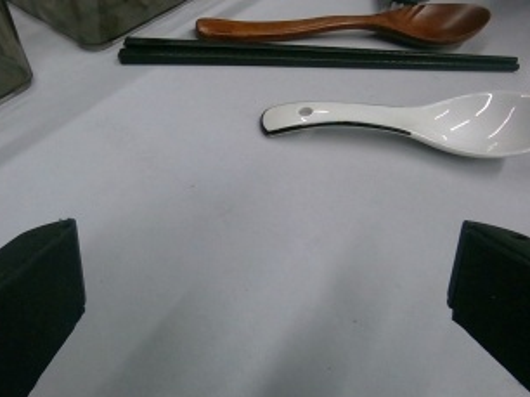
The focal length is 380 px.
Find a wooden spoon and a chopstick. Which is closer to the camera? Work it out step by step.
Wooden spoon: at (430, 25), depth ≈ 22.6 cm
Chopstick: at (146, 51), depth ≈ 20.0 cm
Depths: 20.0 < 22.6
Answer: chopstick
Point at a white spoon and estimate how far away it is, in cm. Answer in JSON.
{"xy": [484, 125], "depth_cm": 18.2}
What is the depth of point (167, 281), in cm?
13.4
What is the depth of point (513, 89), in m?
0.222
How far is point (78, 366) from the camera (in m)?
0.115
